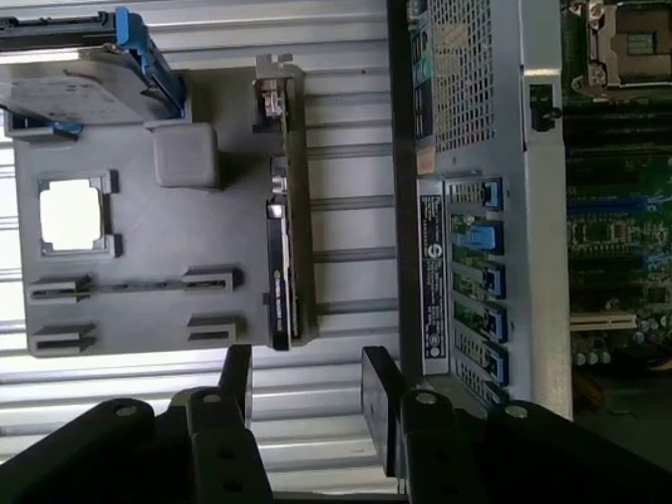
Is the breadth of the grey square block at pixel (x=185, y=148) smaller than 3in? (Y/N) Y
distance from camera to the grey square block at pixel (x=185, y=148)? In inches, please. 9.0
